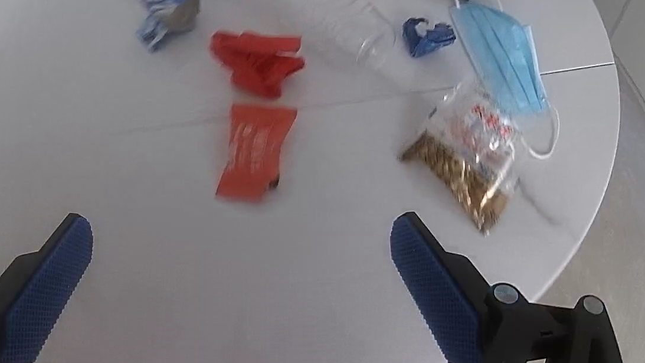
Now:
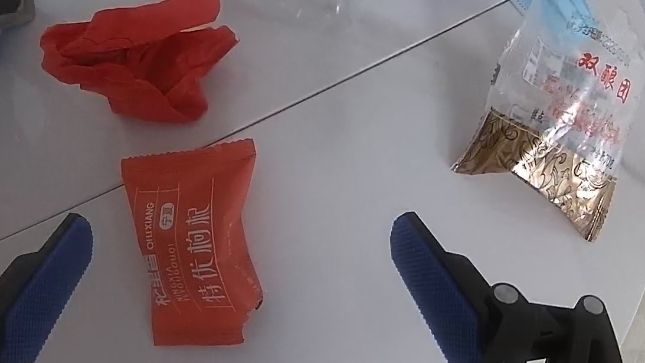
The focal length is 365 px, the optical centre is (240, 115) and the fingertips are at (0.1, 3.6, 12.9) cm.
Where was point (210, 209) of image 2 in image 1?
[267, 132]
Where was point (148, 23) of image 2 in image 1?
[263, 44]
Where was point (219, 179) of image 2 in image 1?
[276, 120]
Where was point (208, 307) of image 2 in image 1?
[252, 173]
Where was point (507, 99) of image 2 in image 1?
[432, 125]
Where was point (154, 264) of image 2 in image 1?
[234, 148]
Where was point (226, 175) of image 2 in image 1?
[280, 119]
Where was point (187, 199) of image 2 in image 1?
[259, 125]
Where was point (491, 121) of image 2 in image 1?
[421, 135]
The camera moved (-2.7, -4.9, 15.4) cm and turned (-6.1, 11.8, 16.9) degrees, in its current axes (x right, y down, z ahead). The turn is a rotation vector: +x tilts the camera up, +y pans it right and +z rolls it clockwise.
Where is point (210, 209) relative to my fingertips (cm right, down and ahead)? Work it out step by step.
Same point in image 1: (267, 132)
Lens distortion: small
Corrected for the turn = (267, 132) rotated by (6.1, -11.8, -16.9) degrees = (191, 96)
Disparity in y = 96 - 209 = -113 px
Pixels from centre = 96 - 115 = -19 px
Depth = (focal length * move down - pixels from centre * move ahead) / disparity = (365 * (-4.9) - (-19) * 15.4) / (-113) = (-1788.5 - (-292.6)) / (-113) = -1495.9 / (-113) = 13.2 cm
Right of the camera = (x - centre x) * depth / focal length = (210 - 240) * 13.2 / 365 = -1.1 cm
Down from the camera = (y - centre y) * depth / focal length = (209 - 115) * 13.2 / 365 = 3.4 cm
From the fingertips = (right, down, depth) - fingertips = (-1.1, 3.4, 13.2) - (0.1, 3.6, 12.9) = (-1.2, -0.2, 0.3) cm
Would the fingertips close on that exact spot? yes
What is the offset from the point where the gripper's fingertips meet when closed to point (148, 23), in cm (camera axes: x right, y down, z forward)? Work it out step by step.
Same point in image 1: (263, 44)
Lens distortion: too large to triangulate
Depth by eye ~ 13.5 cm
Right of the camera ~ -3.5 cm
Down from the camera ~ -3.6 cm
From the fingertips = (right, down, depth) - fingertips = (-3.5, -3.6, 13.5) - (0.1, 3.6, 12.9) = (-3.6, -7.2, 0.6) cm
Would the fingertips close on that exact spot? no
